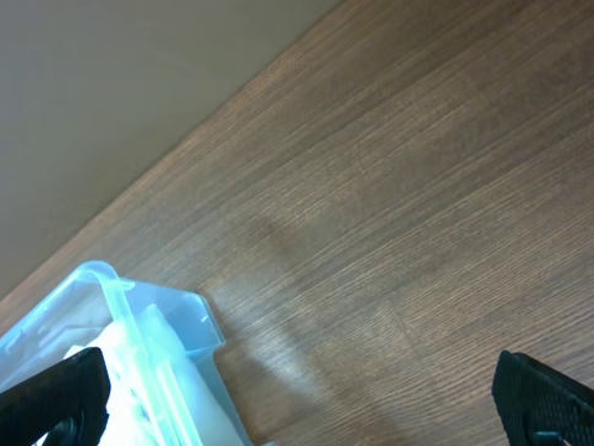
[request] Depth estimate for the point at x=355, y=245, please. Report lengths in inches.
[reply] The camera is 14.7 in from the point at x=355, y=245.
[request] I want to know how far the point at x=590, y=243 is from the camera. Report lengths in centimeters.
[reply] Close to 29.7 cm.
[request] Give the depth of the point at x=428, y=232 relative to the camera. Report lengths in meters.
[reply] Estimated at 0.348 m.
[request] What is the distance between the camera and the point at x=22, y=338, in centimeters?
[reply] 35.9 cm, roughly.
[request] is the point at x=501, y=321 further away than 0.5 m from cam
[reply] no
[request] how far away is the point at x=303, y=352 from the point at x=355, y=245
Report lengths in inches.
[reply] roughly 4.4 in
